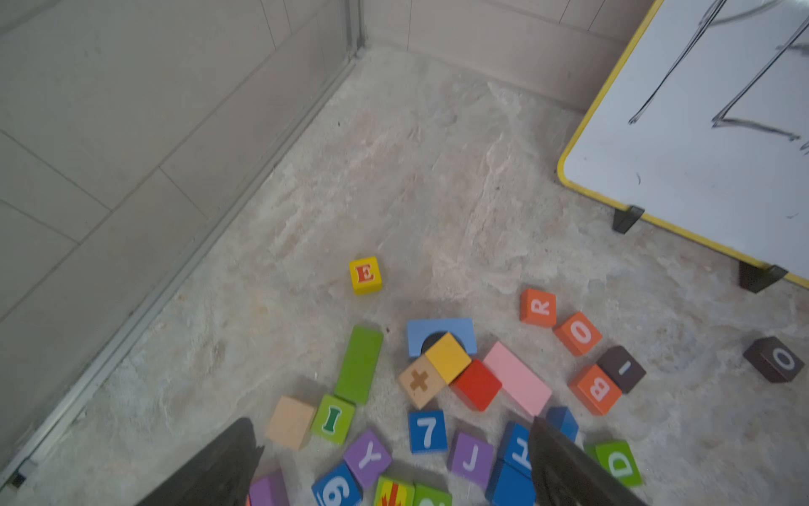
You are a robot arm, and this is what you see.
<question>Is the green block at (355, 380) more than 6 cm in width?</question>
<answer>no</answer>
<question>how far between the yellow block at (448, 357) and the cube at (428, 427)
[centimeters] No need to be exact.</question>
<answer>The real-world distance between the yellow block at (448, 357) and the cube at (428, 427) is approximately 5 cm.</answer>
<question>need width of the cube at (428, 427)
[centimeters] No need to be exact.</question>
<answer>Width-wise, the cube at (428, 427) comes in at 3 cm.</answer>
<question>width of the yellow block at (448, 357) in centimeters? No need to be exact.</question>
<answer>The yellow block at (448, 357) has a width of 3 cm.</answer>
